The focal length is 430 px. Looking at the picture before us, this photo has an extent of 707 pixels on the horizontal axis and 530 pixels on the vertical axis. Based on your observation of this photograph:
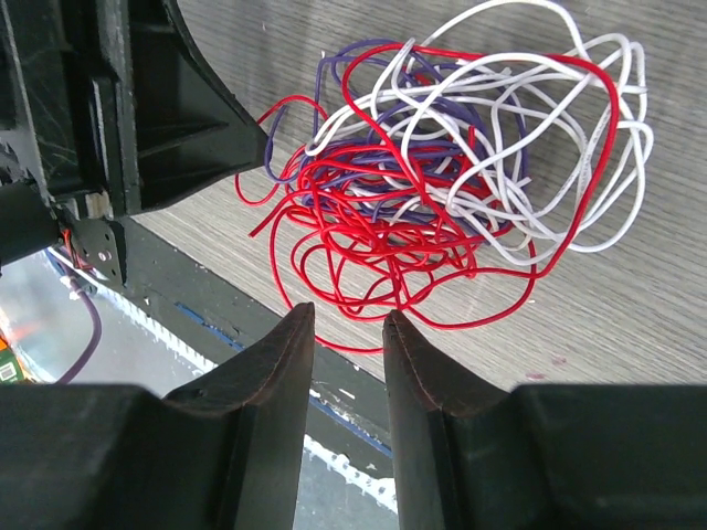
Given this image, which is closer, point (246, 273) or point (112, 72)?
point (112, 72)

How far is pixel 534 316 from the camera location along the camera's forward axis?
196 millimetres

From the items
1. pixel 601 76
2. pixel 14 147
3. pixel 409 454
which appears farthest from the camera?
pixel 14 147

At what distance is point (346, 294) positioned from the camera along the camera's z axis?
25.4cm

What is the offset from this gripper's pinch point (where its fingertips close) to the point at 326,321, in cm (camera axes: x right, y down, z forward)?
(-1.6, 1.8, 12.6)

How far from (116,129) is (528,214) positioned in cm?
13.2

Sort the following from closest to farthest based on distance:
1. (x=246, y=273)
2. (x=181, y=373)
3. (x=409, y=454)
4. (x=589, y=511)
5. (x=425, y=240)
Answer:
(x=589, y=511) < (x=409, y=454) < (x=425, y=240) < (x=246, y=273) < (x=181, y=373)

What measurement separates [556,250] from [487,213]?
0.027m

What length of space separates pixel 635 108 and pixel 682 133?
16mm

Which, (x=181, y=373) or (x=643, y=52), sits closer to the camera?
(x=643, y=52)

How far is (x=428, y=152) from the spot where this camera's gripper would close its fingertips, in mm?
63

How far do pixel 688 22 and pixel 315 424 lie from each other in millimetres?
314

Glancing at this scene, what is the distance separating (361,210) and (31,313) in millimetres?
638

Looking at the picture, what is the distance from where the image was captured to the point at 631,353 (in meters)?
0.181

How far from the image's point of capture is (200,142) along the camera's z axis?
174 mm

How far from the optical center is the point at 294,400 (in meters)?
0.101

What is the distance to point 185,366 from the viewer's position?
413 mm

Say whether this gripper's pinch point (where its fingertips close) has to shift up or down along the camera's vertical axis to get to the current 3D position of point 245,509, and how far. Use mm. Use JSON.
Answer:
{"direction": "down", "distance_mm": 21}

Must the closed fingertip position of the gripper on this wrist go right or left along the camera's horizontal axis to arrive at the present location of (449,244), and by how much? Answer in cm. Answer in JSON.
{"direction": "right", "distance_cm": 3.7}

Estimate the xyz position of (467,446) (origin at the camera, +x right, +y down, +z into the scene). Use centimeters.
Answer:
(1.3, 2.0, 4.8)

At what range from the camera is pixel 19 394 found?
0.034m

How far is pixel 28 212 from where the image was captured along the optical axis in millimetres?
362

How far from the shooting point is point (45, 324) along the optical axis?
59.2 centimetres

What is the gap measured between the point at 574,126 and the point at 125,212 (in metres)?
0.160

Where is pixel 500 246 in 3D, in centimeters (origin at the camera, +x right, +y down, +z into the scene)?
(5.1, -0.6, 15.2)

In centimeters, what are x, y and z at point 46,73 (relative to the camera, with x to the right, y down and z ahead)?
(-8.2, -5.1, 11.4)
